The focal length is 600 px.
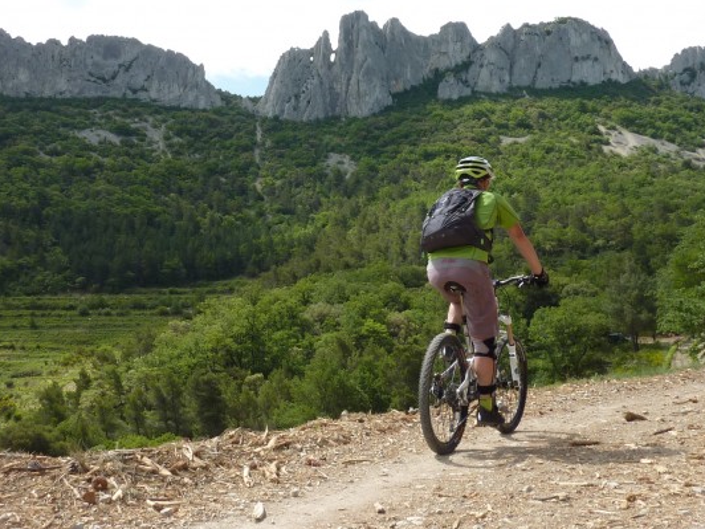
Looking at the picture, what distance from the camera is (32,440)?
4200 centimetres

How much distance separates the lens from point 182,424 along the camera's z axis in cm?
4898

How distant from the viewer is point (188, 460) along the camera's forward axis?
5641 mm

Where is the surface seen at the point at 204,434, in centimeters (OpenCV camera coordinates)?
(-1152, 1319, 4576)

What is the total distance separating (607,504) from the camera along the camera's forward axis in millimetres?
4512

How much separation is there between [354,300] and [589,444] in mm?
59211

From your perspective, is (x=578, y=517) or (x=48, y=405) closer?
(x=578, y=517)

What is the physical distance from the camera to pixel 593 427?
7.71 metres

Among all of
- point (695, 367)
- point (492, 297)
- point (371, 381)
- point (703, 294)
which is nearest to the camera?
point (492, 297)

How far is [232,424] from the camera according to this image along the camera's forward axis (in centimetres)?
4098

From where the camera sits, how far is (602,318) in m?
53.2

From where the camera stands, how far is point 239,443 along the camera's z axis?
21.3ft

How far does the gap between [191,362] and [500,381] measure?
52381 mm

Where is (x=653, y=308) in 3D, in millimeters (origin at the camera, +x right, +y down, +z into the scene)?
(30672, 4491, 63073)

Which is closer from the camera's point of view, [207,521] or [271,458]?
[207,521]

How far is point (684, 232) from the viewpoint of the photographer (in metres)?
58.6

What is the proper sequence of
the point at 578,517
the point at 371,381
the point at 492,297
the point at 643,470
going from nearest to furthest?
the point at 578,517 < the point at 643,470 < the point at 492,297 < the point at 371,381

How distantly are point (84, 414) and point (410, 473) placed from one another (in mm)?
54369

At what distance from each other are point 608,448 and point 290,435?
11.2 feet

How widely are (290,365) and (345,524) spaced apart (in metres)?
52.7

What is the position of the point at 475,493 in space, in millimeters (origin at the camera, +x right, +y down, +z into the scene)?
(982, 1859, 4928)

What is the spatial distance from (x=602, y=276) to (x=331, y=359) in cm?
4204

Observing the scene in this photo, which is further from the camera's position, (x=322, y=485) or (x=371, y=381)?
(x=371, y=381)
